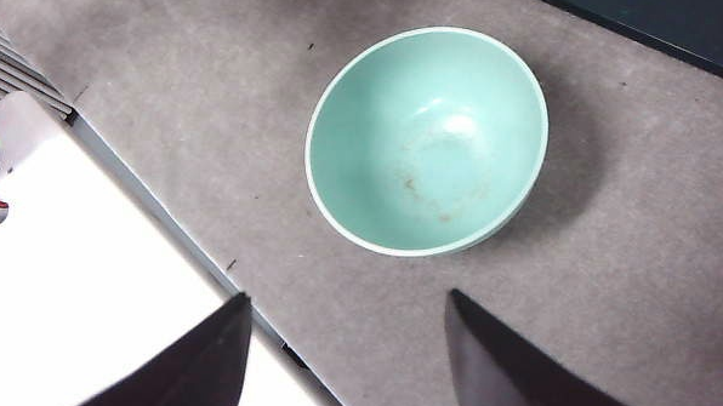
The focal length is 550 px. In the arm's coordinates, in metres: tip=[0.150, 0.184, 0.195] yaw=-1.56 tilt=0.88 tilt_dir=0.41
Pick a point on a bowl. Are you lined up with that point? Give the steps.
Bowl: pixel (426, 137)
Where the gripper would land if it went straight down: (496, 371)
Gap right in the picture ≈ -0.025 m
Gap up in the picture ≈ 0.129 m
Picture right, in the arm's axes = (cos(yaw), sin(yaw)) = (cos(-1.56), sin(-1.56)) = (0.011, -1.000)
Picture up, in the arm's axes = (-sin(yaw), cos(yaw)) = (1.000, 0.011)
Move = gap right × picture right + gap up × picture up = -0.025 × (0.011, -1.000) + 0.129 × (1.000, 0.011) = (0.129, 0.026) m
Target = tip + move = (0.150, 0.184) + (0.129, 0.026) = (0.279, 0.210) m
Length of the move = √(0.129² + 0.026²) = 0.132 m
Lined up (within 0.02 m)? 0.132 ≥ 0.02, so no
